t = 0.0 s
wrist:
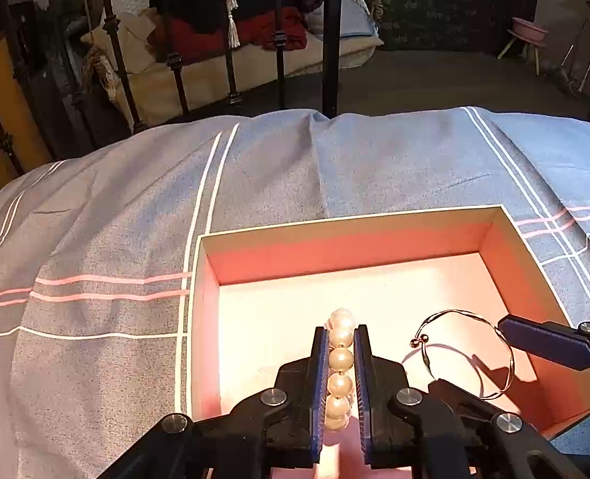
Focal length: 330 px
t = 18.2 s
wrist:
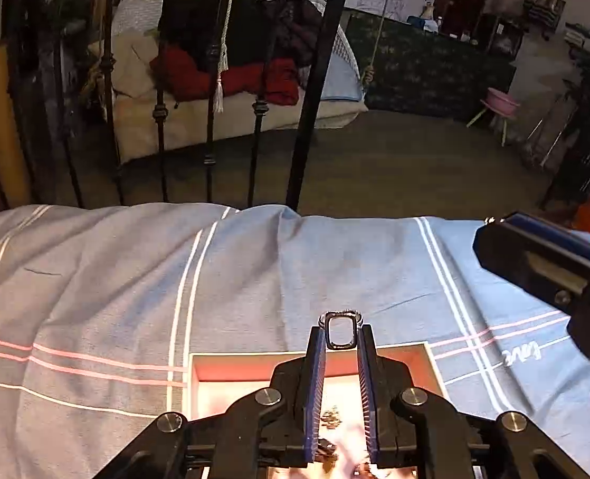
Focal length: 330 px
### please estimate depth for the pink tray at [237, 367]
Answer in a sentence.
The depth is 238 millimetres.

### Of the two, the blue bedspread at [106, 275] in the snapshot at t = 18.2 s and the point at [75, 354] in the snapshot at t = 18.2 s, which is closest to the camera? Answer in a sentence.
The point at [75, 354] in the snapshot at t = 18.2 s is nearer the lens.

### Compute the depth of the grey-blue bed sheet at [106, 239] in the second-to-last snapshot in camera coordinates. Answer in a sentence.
I'd say 227 millimetres.

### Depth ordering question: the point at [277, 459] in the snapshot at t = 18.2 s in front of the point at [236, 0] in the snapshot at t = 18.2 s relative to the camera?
Yes

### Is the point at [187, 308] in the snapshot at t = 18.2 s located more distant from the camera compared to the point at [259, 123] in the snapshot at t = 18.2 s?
No

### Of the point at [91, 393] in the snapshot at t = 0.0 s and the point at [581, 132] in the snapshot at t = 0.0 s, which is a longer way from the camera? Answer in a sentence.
That would be the point at [581, 132] in the snapshot at t = 0.0 s.

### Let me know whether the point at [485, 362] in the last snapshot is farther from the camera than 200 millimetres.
Yes

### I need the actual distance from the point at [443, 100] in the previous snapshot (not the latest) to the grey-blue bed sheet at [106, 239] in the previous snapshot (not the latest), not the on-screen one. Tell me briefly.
About 1688 millimetres.

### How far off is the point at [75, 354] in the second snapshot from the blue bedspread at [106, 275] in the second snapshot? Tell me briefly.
Approximately 92 millimetres.

